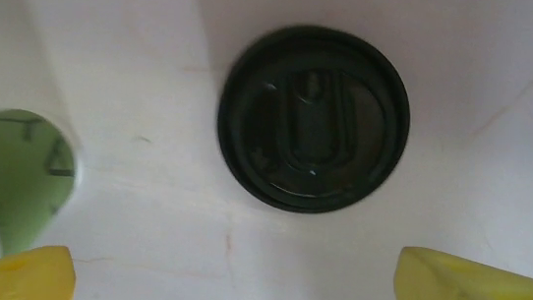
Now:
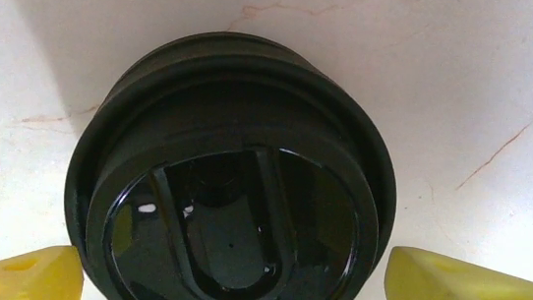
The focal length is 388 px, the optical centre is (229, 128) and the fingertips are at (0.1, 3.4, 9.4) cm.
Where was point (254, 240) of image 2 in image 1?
[327, 132]
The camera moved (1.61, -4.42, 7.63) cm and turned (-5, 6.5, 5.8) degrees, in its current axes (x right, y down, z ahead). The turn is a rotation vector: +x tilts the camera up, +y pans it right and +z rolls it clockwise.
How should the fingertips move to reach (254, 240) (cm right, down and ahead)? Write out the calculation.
Same point in image 1: (327, 132)
Lens distortion: small
Corrected for the turn = (327, 132) rotated by (5, -6.5, -5.8) degrees = (280, 91)
Parallax in y = 91 - 240 = -149 px
Pixels from centre = 91 - 128 = -37 px
Depth = (focal length * move down - pixels from centre * move ahead) / parallax = (388 * (-4.42) - (-37) * 7.63) / (-149) = (-1714.96 - (-282.31)) / (-149) = -1432.65 / (-149) = 9.6 cm
Right of the camera = (x - centre x) * depth / focal length = (254 - 229) * 9.6 / 388 = 0.6 cm
Down from the camera = (y - centre y) * depth / focal length = (240 - 128) * 9.6 / 388 = 2.8 cm
Offset = (right, down, depth) - fingertips = (0.6, 2.8, 9.6) - (0.1, 3.4, 9.4) = (0.5, -0.6, 0.2) cm
Would the fingertips close on that exact spot? yes
